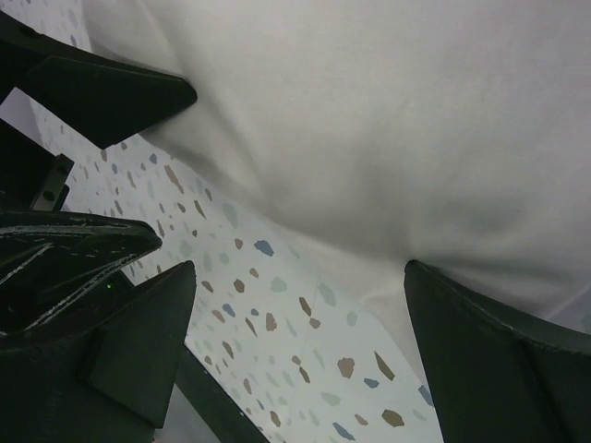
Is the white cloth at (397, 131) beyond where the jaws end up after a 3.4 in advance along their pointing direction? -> No
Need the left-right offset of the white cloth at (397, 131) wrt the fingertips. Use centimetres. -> 3.9 cm right or so.
